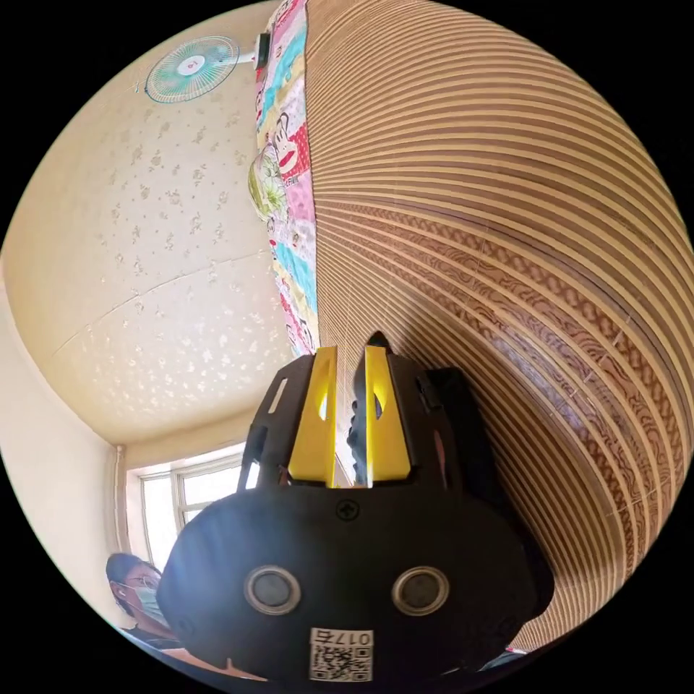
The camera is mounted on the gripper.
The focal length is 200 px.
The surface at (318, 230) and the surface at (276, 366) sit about 151 centimeters from each other.
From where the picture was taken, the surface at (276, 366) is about 173 centimeters away.
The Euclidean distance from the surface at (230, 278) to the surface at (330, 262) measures 104 centimeters.
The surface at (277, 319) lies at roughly 144 centimeters from the camera.
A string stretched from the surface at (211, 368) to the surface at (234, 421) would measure 70 centimeters.
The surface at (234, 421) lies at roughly 184 centimeters from the camera.
